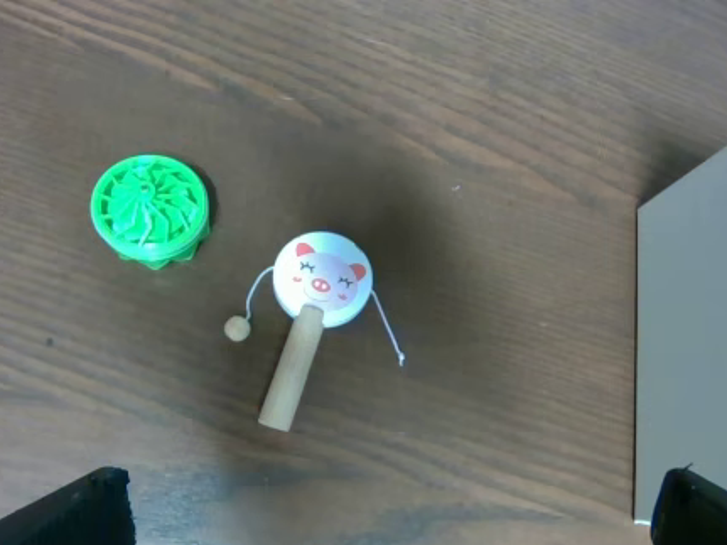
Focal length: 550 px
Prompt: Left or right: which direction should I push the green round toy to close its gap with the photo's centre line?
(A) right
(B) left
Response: A

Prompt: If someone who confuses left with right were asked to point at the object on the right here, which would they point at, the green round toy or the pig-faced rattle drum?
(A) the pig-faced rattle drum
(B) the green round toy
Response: B

